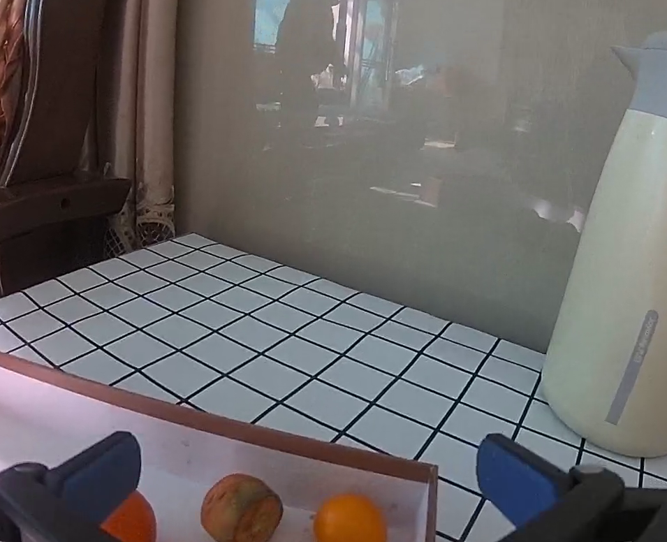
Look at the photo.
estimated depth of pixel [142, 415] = 0.244 metres
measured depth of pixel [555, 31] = 0.387 metres
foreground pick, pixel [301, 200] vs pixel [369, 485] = pixel [369, 485]
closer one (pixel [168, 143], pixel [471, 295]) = pixel [471, 295]
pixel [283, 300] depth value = 0.476 metres
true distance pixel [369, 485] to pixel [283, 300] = 0.269 metres
